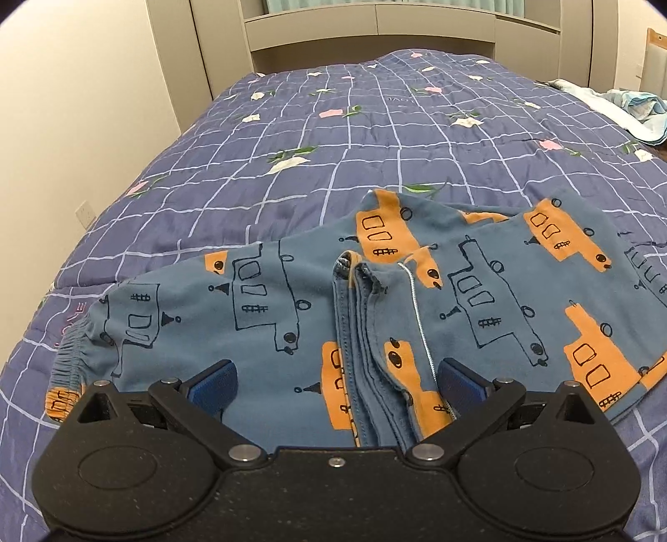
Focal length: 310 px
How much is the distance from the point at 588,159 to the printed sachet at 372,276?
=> There isn't a printed sachet in this view.
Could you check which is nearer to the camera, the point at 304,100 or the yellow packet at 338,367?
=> This image doesn't seem to have a yellow packet in it.
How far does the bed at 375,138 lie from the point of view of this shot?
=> It's 38.4 centimetres away.
